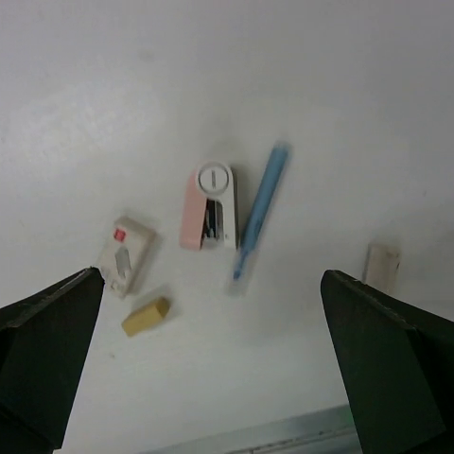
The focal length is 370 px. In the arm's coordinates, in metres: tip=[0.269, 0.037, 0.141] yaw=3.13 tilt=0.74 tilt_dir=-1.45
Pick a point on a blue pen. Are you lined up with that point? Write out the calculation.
Blue pen: at (256, 210)
Spot straight below the gripper: (231, 236)
Offset right in the image ≈ 0.017 m
Offset up in the image ≈ 0.017 m
Image right, in the arm's axes = (cos(yaw), sin(yaw)) = (cos(3.13), sin(3.13)) = (-1.000, 0.012)
Image up, in the arm's axes = (-sin(yaw), cos(yaw)) = (-0.012, -1.000)
Move = offset right × image right + offset up × image up = 0.017 × (-1.000, 0.012) + 0.017 × (-0.012, -1.000) = (-0.017, -0.017) m
Target = tip + move = (0.269, 0.037) + (-0.017, -0.017) = (0.252, 0.020) m
Distance to move = √((-0.017)² + (-0.017)²) = 0.024 m
Lined up (within 0.02 m)? 0.024 ≥ 0.02, so no
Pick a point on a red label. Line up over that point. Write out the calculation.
Red label: at (119, 235)
Spot straight below the gripper: (231, 236)
Offset right in the image ≈ -0.083 m
Offset up in the image ≈ 0.000 m
Image right, in the arm's axes = (cos(yaw), sin(yaw)) = (cos(3.13), sin(3.13)) = (-1.000, 0.012)
Image up, in the arm's axes = (-sin(yaw), cos(yaw)) = (-0.012, -1.000)
Move = offset right × image right + offset up × image up = -0.083 × (-1.000, 0.012) + 0.000 × (-0.012, -1.000) = (0.083, -0.001) m
Target = tip + move = (0.269, 0.037) + (0.083, -0.001) = (0.352, 0.036) m
Distance to move = √(0.083² + (-0.001)²) = 0.083 m
Lined up to begin with (within 0.02 m)? 0.083 ≥ 0.02, so no
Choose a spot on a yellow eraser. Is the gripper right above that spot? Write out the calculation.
Yellow eraser: at (146, 317)
Spot straight below the gripper: (231, 236)
Offset right in the image ≈ -0.064 m
Offset up in the image ≈ -0.062 m
Image right, in the arm's axes = (cos(yaw), sin(yaw)) = (cos(3.13), sin(3.13)) = (-1.000, 0.012)
Image up, in the arm's axes = (-sin(yaw), cos(yaw)) = (-0.012, -1.000)
Move = offset right × image right + offset up × image up = -0.064 × (-1.000, 0.012) + (-0.062) × (-0.012, -1.000) = (0.065, 0.061) m
Target = tip + move = (0.269, 0.037) + (0.065, 0.061) = (0.334, 0.098) m
Distance to move = √(0.065² + 0.061²) = 0.089 m
Lined up (within 0.02 m)? 0.089 ≥ 0.02, so no
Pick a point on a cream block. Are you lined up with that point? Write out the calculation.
Cream block: at (382, 266)
Spot straight below the gripper: (231, 236)
Offset right in the image ≈ 0.104 m
Offset up in the image ≈ -0.022 m
Image right, in the arm's axes = (cos(yaw), sin(yaw)) = (cos(3.13), sin(3.13)) = (-1.000, 0.012)
Image up, in the arm's axes = (-sin(yaw), cos(yaw)) = (-0.012, -1.000)
Move = offset right × image right + offset up × image up = 0.104 × (-1.000, 0.012) + (-0.022) × (-0.012, -1.000) = (-0.104, 0.023) m
Target = tip + move = (0.269, 0.037) + (-0.104, 0.023) = (0.165, 0.060) m
Distance to move = √((-0.104)² + 0.023²) = 0.107 m
Lined up (within 0.02 m)? 0.107 ≥ 0.02, so no
